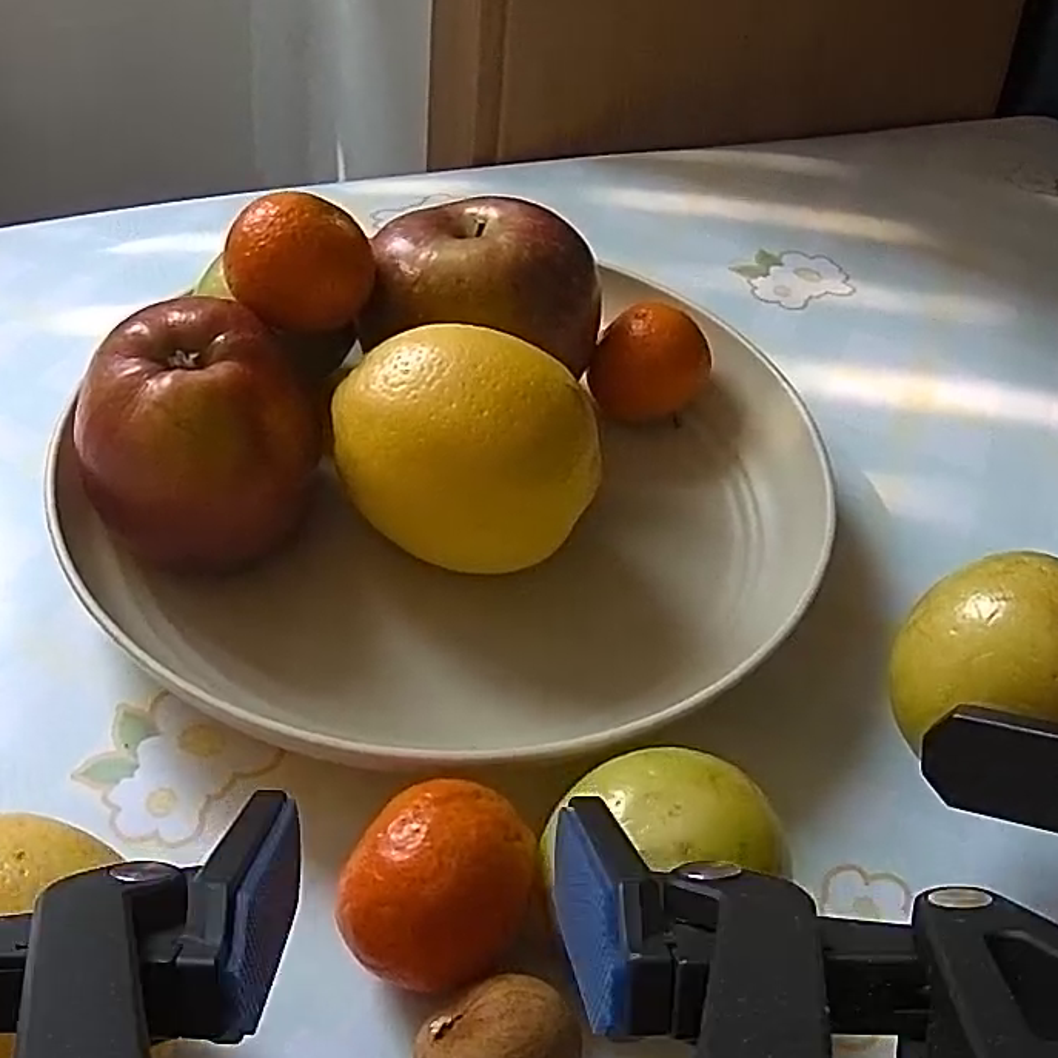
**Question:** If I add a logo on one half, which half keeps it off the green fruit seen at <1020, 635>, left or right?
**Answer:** Left.

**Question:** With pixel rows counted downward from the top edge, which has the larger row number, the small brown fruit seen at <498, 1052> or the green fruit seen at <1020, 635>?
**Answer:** The small brown fruit.

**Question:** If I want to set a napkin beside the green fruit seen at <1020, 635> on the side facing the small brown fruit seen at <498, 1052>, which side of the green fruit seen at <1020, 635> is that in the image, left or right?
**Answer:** Left.

